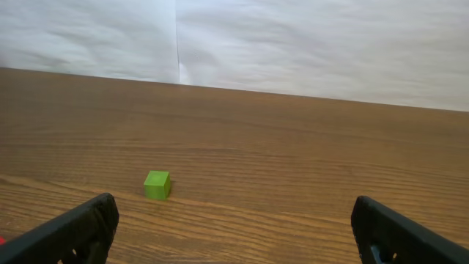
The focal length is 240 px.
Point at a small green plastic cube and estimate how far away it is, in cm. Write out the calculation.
Pixel: (157, 184)
Opposite edges: (157, 171), (157, 199)
Size in the image = 199 − 171 = 28 px
Real size ≈ 3.6 cm
Depth = focal length × real size / size in the image = 240 × 3.6 / 28 = 30.9 cm
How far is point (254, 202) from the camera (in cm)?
32.2
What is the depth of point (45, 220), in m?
0.280
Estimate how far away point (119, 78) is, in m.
0.663
